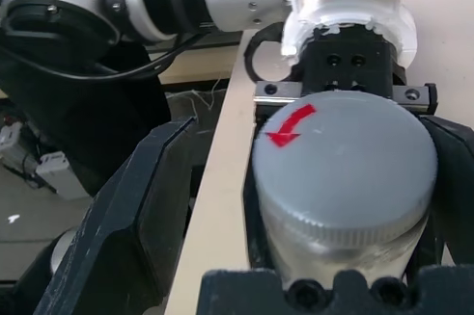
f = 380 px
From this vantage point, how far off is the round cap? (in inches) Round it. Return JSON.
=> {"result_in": 4}
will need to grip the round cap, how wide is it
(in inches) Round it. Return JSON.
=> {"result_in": 2}
